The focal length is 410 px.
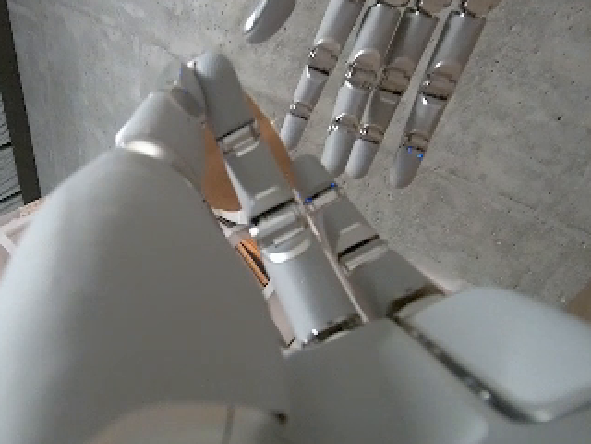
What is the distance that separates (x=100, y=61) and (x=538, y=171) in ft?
3.19

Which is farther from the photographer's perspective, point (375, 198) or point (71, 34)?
point (71, 34)

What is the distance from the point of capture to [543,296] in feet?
2.58

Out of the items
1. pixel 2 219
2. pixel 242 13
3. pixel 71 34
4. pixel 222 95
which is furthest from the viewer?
pixel 71 34

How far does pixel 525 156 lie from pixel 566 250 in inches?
5.86

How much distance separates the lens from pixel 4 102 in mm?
1220

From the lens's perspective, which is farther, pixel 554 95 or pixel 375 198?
pixel 375 198

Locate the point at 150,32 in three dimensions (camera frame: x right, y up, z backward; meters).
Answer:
(-0.337, 0.403, -0.923)

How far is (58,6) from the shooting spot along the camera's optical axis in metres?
1.02

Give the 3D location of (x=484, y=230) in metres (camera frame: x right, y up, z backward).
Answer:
(0.297, -0.016, -0.781)

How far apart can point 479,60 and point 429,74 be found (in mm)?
472

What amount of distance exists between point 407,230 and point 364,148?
1.896 ft

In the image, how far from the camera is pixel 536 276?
77.6cm

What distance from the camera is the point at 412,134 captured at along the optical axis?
0.923 feet

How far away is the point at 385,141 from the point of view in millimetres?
791

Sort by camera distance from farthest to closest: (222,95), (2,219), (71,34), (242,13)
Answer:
1. (71,34)
2. (242,13)
3. (2,219)
4. (222,95)

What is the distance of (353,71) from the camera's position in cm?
26.7

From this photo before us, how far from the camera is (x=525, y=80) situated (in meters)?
0.68

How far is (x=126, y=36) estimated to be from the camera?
960 millimetres

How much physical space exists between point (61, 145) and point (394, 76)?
132.5 cm

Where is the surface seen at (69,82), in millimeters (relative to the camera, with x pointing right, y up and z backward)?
(-672, 387, -1128)

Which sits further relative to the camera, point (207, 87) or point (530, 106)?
point (530, 106)

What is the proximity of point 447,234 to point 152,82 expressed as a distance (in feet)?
2.35
